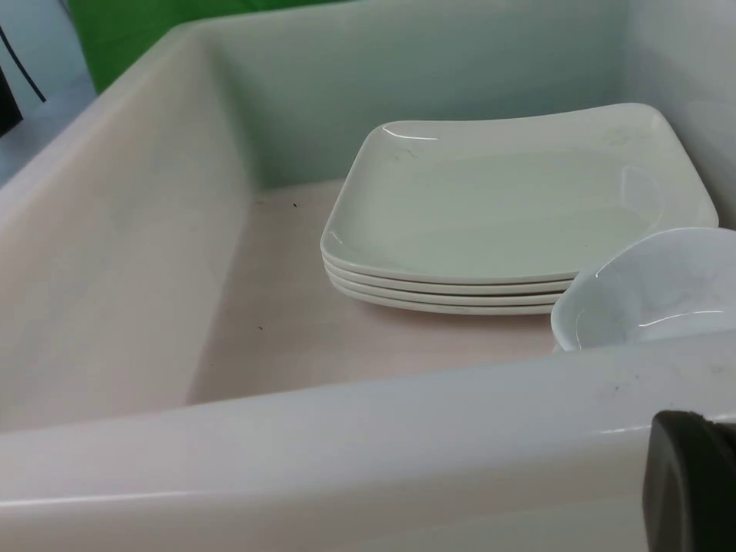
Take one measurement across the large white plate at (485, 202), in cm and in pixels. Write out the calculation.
Real size ~ 24.1 cm
Opposite edges: (332, 212), (701, 183)
Size in pixels = sqrt((701 - 332)**2 + (212 - 183)**2) = 370 px
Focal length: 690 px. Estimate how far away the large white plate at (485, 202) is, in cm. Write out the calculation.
Depth = focal length * real size / size in pixels = 690 * 24.1 / 370 = 44.9 cm
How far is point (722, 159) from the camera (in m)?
0.45
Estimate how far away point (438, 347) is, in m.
0.40
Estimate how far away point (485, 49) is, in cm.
56.5
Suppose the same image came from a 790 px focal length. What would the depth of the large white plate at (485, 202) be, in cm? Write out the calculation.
Depth = focal length * real size / size in pixels = 790 * 24.1 / 370 = 51.5 cm
